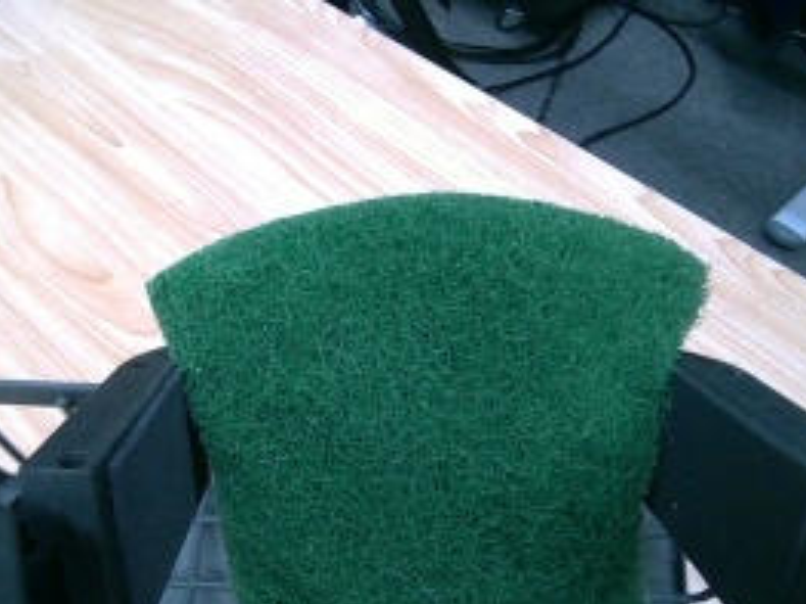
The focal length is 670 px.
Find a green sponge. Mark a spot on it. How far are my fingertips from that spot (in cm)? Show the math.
Where the fingertips would meet: pixel (422, 406), depth ≈ 11.2 cm
Green sponge: pixel (427, 338), depth ≈ 8.7 cm
Forward = object depth - fingertip depth = 8.7 - 11.2 = -2.5 cm
Right of the fingertips ≈ -0.1 cm
Down from the fingertips ≈ -1.0 cm
Total distance = √(forward² + right² + down²) = √((-2.5)² + (-0.1)² + (-1.0)²) = 2.7 cm
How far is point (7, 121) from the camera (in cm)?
37.5
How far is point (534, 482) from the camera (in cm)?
8.5
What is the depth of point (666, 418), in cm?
9.1
